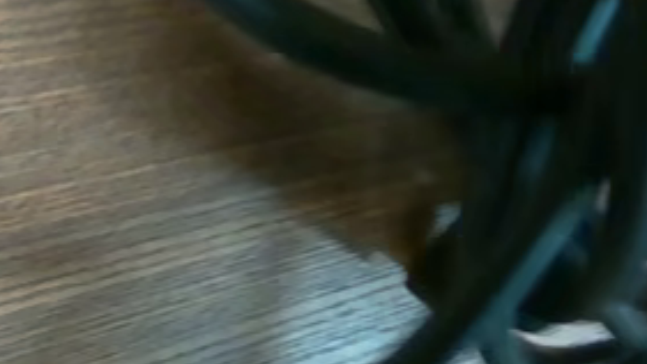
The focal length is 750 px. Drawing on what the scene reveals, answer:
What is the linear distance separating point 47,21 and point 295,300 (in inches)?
2.71

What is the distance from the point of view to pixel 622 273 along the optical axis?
4.19 inches

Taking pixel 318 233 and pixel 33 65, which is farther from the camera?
pixel 318 233

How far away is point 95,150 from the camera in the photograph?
0.379ft

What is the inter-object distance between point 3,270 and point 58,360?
0.062ft

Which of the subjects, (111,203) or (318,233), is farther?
(318,233)

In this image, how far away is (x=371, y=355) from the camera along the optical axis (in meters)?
0.156

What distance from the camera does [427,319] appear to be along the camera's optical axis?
0.517ft

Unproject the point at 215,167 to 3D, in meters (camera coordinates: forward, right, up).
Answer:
(0.128, -0.019, 0.003)

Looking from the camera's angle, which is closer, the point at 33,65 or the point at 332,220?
the point at 33,65

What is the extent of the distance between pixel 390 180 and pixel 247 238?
32mm

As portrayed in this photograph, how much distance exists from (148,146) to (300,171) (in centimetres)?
3.0

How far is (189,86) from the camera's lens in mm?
122

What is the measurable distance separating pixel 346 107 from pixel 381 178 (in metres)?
0.017

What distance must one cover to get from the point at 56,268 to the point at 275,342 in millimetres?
46

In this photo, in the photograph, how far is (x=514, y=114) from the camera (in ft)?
0.401

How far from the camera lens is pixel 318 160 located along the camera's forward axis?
0.139 meters

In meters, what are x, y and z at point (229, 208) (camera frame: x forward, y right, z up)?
(0.131, -0.017, -0.005)

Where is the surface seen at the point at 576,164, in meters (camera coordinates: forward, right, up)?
(0.105, 0.033, 0.002)

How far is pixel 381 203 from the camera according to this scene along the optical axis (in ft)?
0.488

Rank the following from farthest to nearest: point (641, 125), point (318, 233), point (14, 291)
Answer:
1. point (318, 233)
2. point (14, 291)
3. point (641, 125)

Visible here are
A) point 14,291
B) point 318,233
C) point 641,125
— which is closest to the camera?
point 641,125

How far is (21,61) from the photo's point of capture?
0.106 meters
